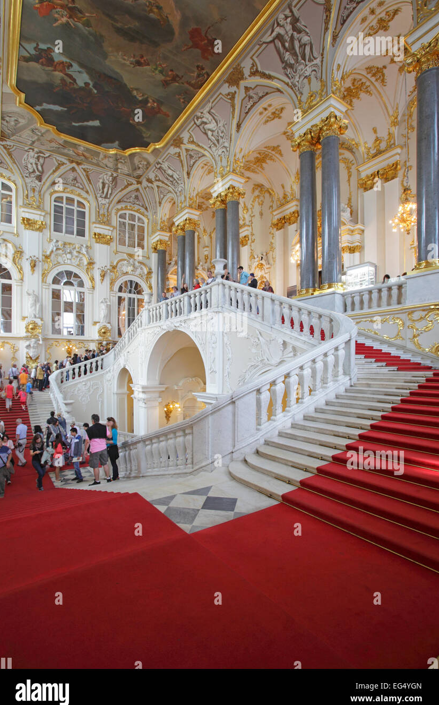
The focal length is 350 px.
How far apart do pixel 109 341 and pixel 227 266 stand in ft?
31.3

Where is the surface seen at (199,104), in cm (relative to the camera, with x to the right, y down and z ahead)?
(-90, -1107, 1526)

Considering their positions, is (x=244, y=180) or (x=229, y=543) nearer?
(x=229, y=543)

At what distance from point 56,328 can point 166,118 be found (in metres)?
12.4

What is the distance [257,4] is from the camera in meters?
11.1

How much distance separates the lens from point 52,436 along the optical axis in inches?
371

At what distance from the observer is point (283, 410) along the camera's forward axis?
246 inches

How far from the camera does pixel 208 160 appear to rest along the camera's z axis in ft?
54.2

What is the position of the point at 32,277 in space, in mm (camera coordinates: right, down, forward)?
(-10107, -4065, 18543)

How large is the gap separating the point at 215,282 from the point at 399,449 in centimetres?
625

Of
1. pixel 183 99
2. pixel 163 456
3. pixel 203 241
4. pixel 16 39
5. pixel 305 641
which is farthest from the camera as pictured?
pixel 203 241

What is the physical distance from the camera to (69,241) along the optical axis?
20.1 meters

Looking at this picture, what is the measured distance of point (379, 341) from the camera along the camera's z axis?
8460 millimetres

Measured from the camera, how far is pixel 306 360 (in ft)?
17.2

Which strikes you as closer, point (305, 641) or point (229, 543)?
point (305, 641)

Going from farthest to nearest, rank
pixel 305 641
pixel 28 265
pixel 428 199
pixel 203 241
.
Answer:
pixel 203 241 → pixel 28 265 → pixel 428 199 → pixel 305 641

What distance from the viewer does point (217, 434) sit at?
182 inches

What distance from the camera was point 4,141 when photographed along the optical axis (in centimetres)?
1781

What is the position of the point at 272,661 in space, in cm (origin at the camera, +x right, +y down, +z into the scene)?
(24, 137, 156)

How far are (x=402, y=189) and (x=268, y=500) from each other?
559 inches

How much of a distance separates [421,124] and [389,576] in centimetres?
934

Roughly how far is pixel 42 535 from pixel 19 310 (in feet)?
59.7

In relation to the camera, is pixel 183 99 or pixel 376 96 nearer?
pixel 376 96
